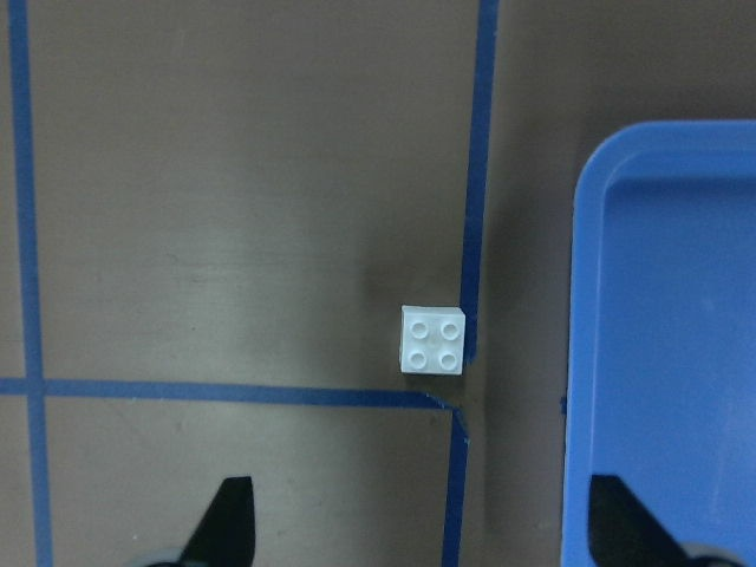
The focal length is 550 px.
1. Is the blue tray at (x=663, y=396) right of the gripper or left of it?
Right
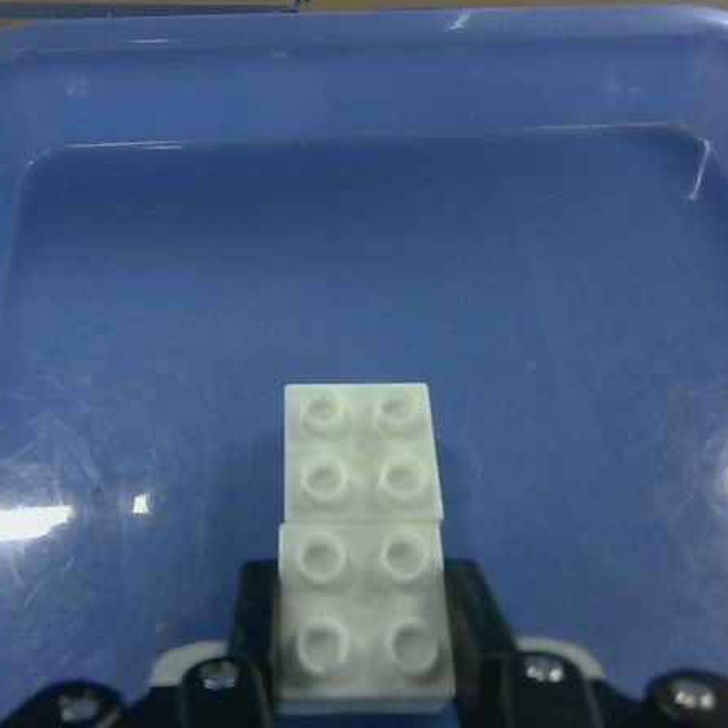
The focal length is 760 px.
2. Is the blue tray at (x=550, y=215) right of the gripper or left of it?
Right
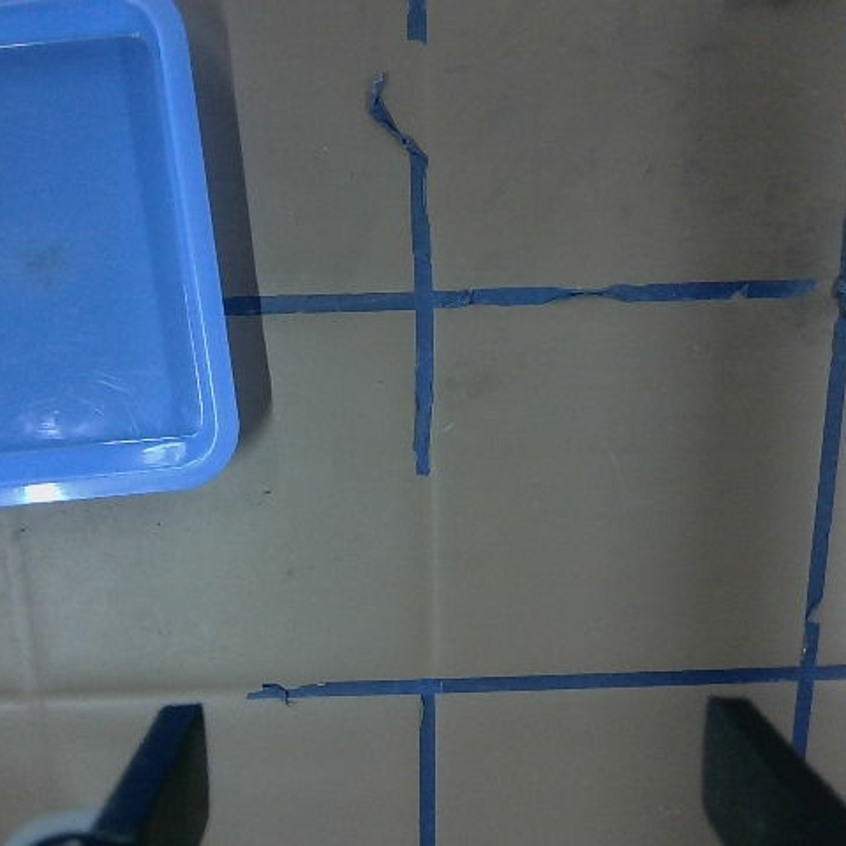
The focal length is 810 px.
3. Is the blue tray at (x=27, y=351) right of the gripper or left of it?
Left
